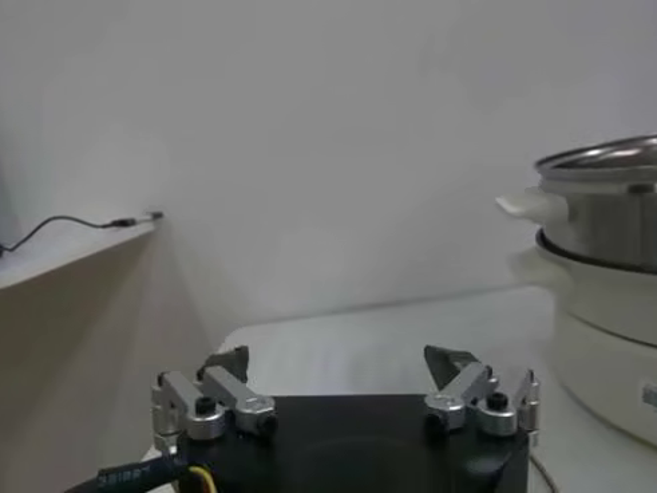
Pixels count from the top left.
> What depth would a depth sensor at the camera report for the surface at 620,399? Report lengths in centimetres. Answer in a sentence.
I'd estimate 34.2 cm.
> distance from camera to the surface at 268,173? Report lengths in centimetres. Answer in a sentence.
The surface at 268,173 sits about 70.2 cm away.
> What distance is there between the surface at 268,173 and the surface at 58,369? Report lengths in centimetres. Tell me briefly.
Roughly 55.1 cm.
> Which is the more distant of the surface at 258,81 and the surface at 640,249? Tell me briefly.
the surface at 258,81
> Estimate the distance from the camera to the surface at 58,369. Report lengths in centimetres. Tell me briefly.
Close to 80.7 cm.
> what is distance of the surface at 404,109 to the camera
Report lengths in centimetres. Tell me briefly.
Estimated at 66.6 cm.
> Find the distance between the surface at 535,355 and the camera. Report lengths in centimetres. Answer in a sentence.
The camera is 50.4 cm from the surface at 535,355.
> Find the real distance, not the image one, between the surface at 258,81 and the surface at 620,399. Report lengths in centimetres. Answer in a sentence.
That's roughly 59.7 cm.
